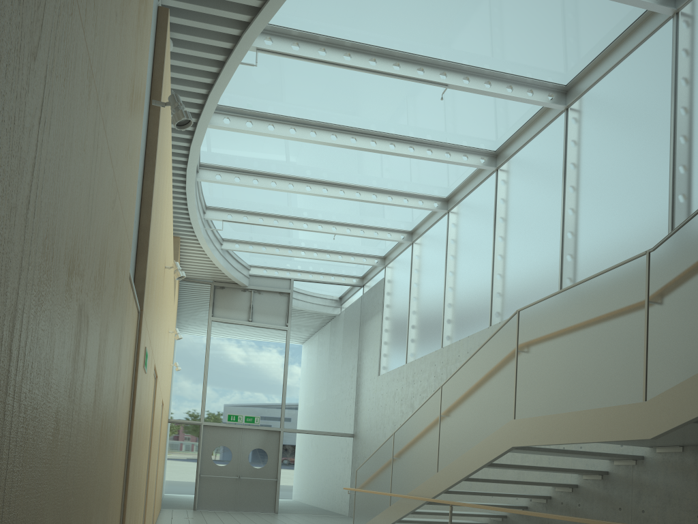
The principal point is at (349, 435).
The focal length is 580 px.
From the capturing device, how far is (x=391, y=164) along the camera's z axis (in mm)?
9382

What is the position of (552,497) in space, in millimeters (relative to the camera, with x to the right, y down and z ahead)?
(2483, 750, 7066)

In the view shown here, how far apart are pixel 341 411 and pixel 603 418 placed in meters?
11.4

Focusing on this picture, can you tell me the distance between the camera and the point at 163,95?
13.2ft

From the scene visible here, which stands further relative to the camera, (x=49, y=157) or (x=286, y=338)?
(x=286, y=338)

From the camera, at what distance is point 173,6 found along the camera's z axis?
536 centimetres

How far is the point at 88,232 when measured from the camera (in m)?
1.60

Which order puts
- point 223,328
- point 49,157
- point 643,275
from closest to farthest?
point 49,157 → point 643,275 → point 223,328

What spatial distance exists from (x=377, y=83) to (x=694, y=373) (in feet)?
19.2

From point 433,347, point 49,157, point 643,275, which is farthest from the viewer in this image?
point 433,347

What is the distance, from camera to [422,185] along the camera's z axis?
33.2 feet

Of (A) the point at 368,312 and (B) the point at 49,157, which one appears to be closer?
(B) the point at 49,157

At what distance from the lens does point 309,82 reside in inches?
286

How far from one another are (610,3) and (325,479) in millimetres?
11168

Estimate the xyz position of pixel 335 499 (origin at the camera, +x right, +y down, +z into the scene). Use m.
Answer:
(-0.36, 1.67, 15.10)

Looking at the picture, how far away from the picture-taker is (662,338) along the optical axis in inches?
144

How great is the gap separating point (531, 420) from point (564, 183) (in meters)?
4.12

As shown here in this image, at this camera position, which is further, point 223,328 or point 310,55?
point 223,328

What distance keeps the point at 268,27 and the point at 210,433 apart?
950cm

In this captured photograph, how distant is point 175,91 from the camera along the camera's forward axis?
673 cm

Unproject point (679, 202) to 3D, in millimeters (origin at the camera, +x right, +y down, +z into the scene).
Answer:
(3190, -2244, 5594)

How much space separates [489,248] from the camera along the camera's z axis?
9135 millimetres

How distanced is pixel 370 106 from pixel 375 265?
6.12 m
